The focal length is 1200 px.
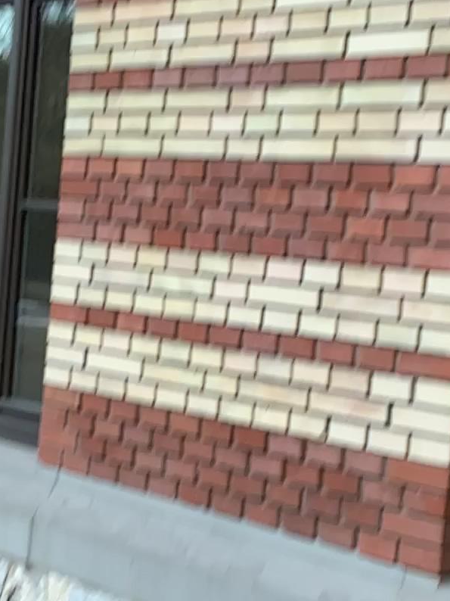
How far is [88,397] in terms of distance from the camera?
154 inches

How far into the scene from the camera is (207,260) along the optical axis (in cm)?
360

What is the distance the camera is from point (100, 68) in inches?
154

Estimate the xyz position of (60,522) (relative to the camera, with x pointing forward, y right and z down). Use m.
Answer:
(3.92, -0.54, 0.73)

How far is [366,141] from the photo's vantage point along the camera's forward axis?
3264mm

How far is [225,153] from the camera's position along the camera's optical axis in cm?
357

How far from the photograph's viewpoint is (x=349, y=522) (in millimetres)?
3245

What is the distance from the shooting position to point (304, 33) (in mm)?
3403

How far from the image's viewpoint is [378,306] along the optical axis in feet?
10.6

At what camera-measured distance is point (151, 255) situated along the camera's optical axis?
375 cm
